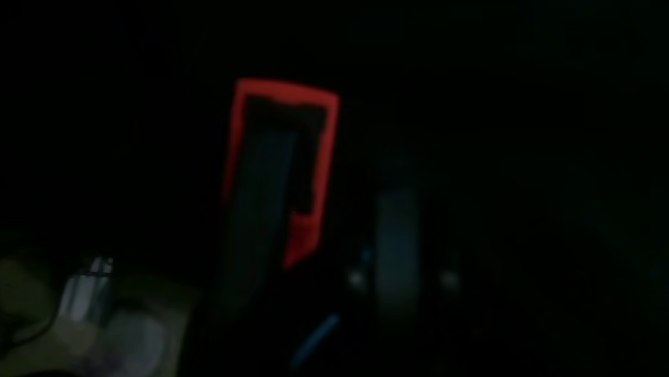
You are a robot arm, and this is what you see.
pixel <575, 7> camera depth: 16.0 centimetres
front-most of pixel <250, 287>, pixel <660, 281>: pixel <250, 287>
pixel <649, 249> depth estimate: 15.7 centimetres
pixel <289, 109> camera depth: 15.8 centimetres
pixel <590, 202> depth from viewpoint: 15.9 centimetres
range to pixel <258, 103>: 15.9 centimetres
